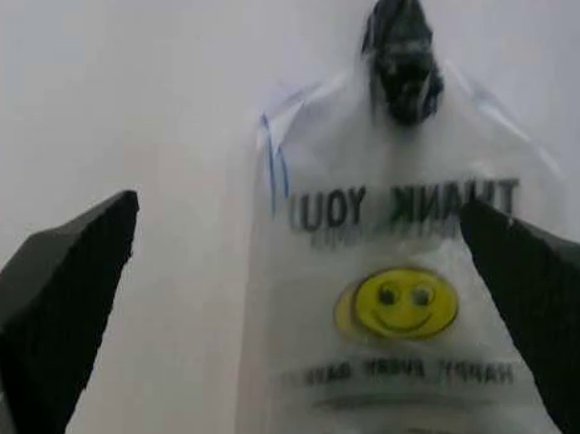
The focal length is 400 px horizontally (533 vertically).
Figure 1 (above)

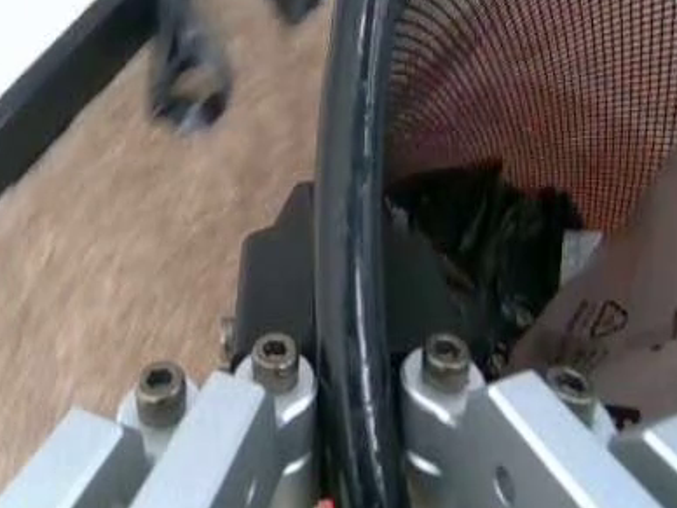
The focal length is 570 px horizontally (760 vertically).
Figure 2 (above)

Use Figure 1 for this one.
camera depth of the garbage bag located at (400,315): 0.46 metres
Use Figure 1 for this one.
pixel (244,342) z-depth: 0.39 metres
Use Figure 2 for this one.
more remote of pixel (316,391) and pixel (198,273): pixel (198,273)
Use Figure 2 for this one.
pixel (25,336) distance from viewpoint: 0.31 metres
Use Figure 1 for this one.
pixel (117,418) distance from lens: 0.43 metres
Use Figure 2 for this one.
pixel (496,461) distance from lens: 0.08 metres
